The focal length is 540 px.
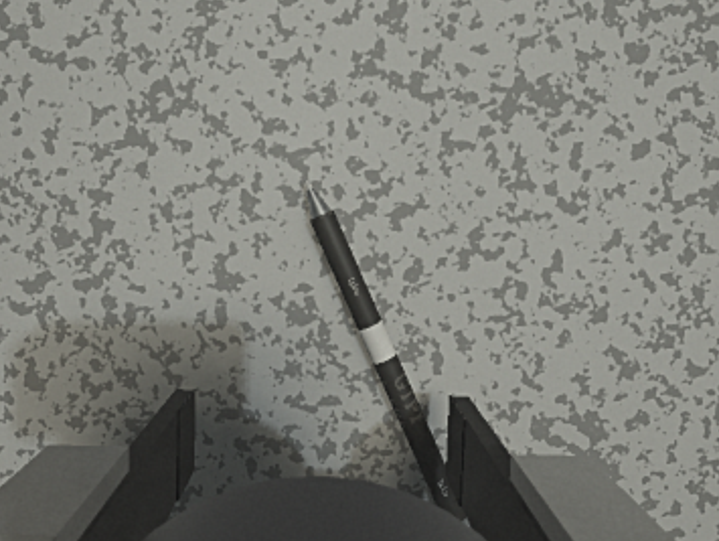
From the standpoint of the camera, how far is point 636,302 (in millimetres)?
166

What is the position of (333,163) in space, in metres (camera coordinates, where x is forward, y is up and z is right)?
(0.158, 0.032, -0.008)

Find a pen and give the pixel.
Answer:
(381, 351)

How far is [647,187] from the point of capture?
16.2 centimetres

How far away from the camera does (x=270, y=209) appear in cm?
15.9

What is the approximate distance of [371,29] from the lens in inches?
6.02

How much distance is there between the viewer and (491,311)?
165 millimetres

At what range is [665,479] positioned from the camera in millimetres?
174

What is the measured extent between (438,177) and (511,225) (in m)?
0.03

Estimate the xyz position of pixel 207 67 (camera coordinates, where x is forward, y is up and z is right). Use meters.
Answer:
(0.153, 0.060, -0.045)

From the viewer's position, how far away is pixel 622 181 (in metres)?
0.16

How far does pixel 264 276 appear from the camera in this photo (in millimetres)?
162
